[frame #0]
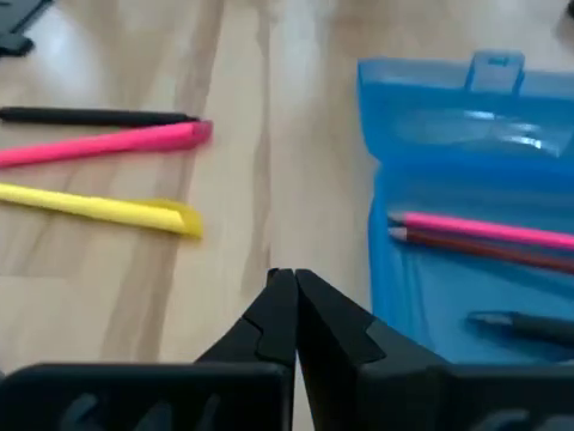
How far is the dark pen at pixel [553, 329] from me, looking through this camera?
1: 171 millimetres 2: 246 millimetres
1
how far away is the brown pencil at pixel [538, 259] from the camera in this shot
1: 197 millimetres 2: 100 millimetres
1
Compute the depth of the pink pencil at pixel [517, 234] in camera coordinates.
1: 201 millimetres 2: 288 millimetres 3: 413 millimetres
1
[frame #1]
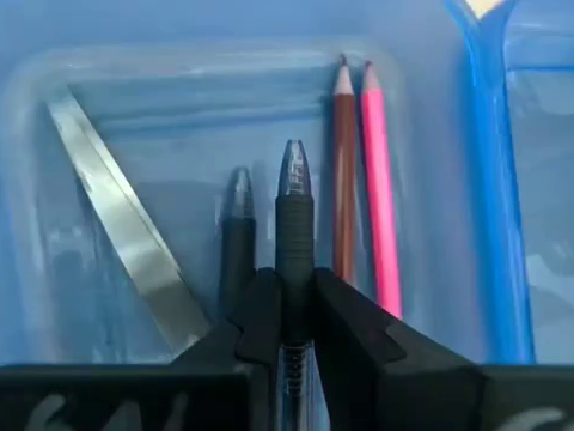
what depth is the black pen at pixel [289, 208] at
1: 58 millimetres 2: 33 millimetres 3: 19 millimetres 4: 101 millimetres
4
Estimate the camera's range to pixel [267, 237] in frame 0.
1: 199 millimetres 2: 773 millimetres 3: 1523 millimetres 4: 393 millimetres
1
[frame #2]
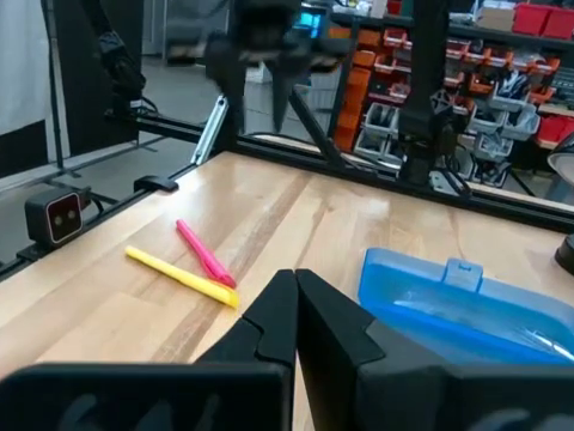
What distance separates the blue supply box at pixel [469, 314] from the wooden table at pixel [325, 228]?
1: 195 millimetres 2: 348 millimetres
1
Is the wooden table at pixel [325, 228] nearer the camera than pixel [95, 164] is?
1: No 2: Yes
2
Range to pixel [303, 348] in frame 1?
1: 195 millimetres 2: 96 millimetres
2
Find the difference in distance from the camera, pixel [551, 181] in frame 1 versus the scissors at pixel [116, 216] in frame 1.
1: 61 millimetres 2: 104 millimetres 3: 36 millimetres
1
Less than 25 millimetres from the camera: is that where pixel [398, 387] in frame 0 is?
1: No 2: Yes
1
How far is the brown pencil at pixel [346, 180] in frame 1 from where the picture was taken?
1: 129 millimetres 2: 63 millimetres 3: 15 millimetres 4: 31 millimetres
1
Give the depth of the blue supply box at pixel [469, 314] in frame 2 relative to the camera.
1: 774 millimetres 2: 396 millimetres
2
